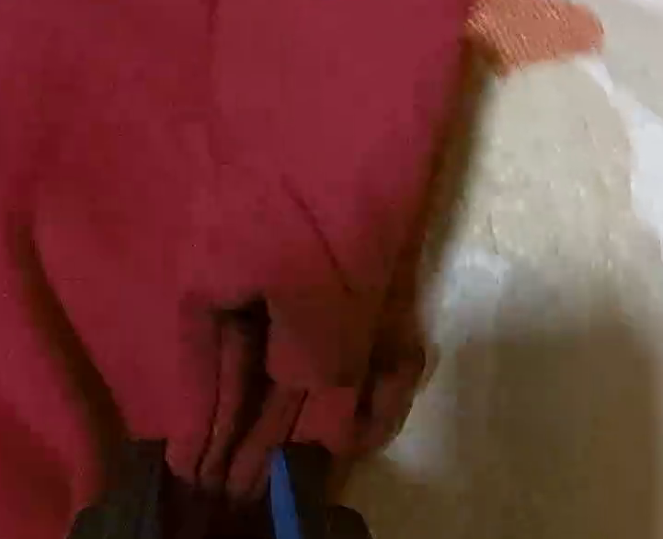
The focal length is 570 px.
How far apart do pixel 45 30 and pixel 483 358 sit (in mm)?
174

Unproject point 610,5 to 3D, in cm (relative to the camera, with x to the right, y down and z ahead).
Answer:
(16.3, -14.8, 26.8)

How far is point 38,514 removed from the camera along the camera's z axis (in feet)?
0.37

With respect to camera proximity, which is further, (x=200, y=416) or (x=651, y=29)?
(x=651, y=29)

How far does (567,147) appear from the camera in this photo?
20.6 centimetres

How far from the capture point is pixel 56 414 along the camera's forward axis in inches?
4.71

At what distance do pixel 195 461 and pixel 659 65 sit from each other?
271mm

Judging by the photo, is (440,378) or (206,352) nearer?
(206,352)

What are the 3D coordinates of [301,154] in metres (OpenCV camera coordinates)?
(-0.007, -0.028, 0.137)

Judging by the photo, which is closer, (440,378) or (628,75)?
(440,378)

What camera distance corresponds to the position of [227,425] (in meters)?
0.12

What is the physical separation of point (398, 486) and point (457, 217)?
0.299 ft

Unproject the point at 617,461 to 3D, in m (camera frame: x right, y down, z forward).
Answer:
(0.086, 0.052, 0.144)

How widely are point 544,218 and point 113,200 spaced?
141 millimetres

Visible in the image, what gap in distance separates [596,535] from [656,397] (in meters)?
0.05

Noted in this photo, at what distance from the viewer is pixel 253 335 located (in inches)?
4.79

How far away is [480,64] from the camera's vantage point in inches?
9.15

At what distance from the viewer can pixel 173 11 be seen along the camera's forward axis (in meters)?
0.16

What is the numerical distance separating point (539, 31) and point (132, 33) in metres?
0.19

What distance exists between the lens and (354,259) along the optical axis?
0.13 m

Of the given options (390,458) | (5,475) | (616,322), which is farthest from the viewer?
(616,322)

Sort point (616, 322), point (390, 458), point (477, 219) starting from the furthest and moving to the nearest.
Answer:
point (477, 219) → point (616, 322) → point (390, 458)

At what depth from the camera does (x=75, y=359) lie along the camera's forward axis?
0.13 m
